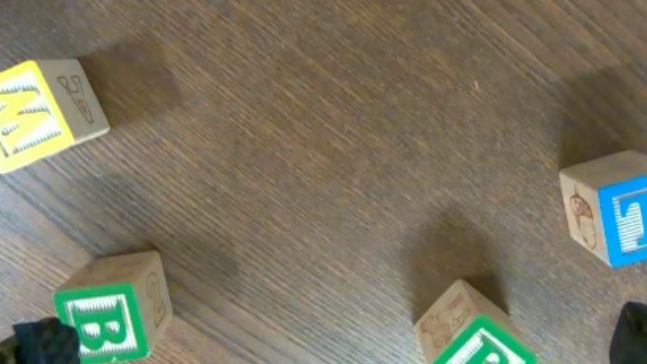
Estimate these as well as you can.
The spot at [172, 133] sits 20.0cm from the camera.
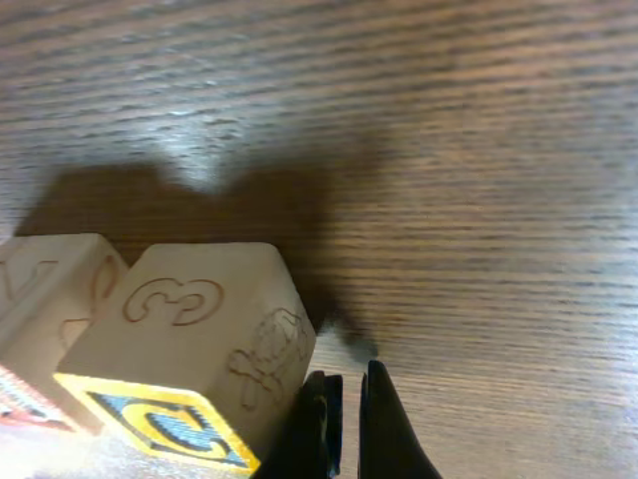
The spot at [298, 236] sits 7.6cm from the camera.
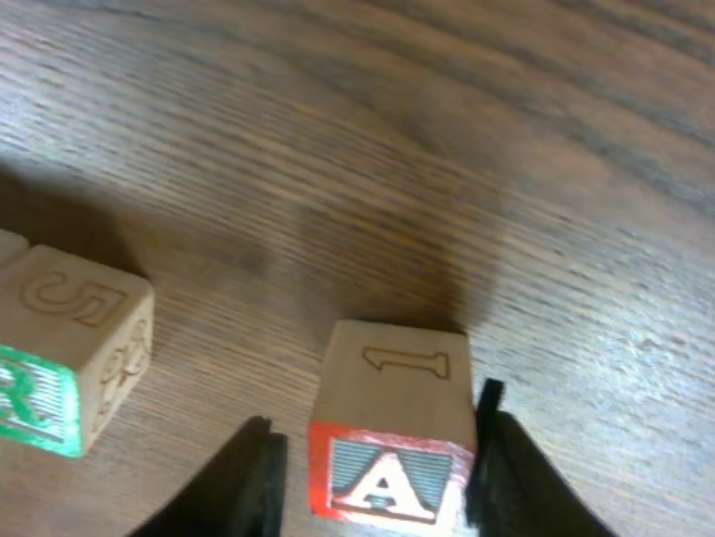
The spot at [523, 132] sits 8.4cm from the camera.
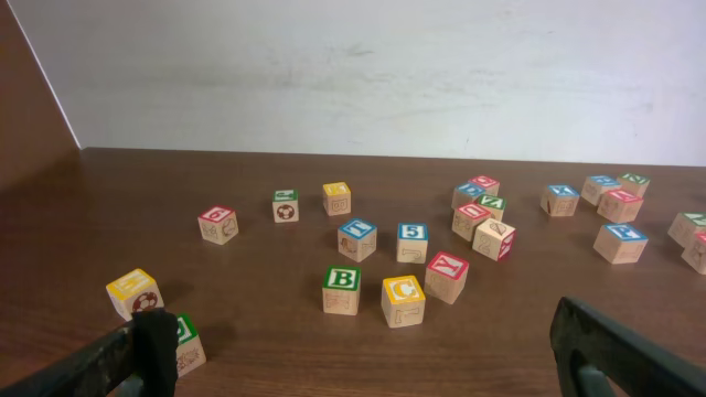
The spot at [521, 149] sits 60.5cm from the camera.
